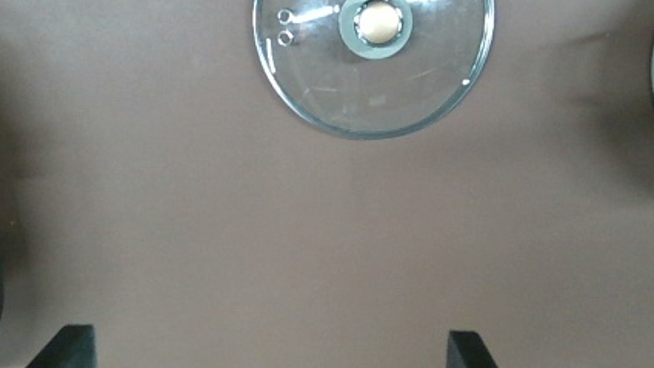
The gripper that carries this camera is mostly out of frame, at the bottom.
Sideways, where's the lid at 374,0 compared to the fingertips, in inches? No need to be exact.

right 3

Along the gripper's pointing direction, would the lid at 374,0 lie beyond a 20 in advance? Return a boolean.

false

